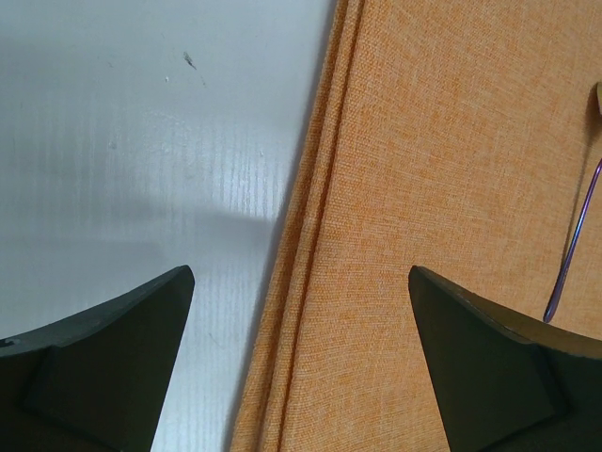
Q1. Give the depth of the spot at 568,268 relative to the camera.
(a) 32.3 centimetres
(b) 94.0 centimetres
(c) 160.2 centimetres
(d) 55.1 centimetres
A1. a

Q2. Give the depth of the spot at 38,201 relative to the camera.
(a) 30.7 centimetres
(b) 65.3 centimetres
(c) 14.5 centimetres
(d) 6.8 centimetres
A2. c

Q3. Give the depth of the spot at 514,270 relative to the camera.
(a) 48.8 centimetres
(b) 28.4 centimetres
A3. b

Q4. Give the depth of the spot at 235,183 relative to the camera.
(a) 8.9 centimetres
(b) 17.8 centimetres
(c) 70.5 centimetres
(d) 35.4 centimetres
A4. b

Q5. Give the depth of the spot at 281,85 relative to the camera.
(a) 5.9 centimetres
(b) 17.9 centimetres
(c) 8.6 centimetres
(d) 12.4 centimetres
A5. b

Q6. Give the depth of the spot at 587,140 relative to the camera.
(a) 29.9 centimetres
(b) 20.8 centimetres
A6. a

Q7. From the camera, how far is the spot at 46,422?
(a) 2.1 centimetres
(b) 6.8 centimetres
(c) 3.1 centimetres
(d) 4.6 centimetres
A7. b

